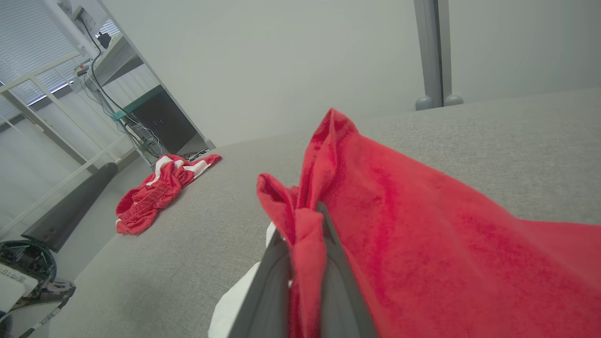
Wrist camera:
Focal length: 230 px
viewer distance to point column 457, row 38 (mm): 466
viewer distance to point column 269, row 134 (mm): 951
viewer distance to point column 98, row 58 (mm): 1190
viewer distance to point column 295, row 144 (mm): 405
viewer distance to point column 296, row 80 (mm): 718
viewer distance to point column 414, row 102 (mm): 612
